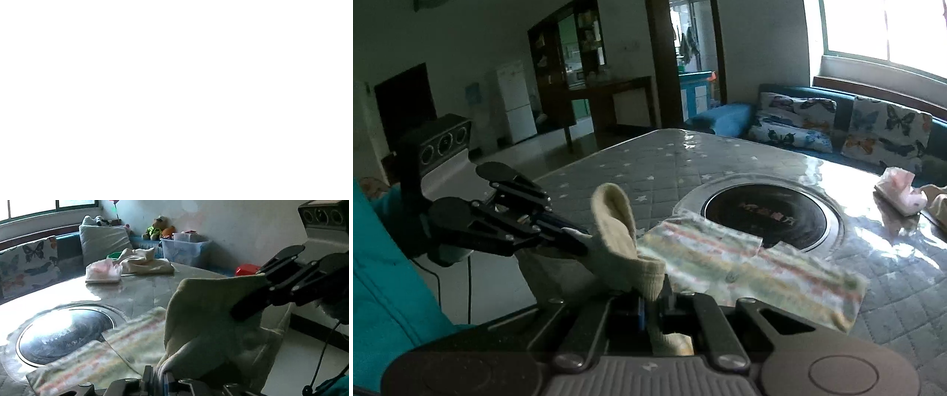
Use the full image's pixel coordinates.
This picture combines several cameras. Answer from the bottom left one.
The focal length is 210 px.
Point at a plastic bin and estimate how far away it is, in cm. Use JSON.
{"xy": [185, 250], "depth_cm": 184.4}
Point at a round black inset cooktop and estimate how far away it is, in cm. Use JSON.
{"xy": [66, 336], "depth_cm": 42.7}
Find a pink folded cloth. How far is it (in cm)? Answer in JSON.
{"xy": [103, 273], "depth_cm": 69.3}
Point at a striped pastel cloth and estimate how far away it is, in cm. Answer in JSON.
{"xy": [100, 361], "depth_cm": 33.5}
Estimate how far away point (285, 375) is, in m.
1.262
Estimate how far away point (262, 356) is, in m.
0.183
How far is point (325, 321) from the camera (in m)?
1.467
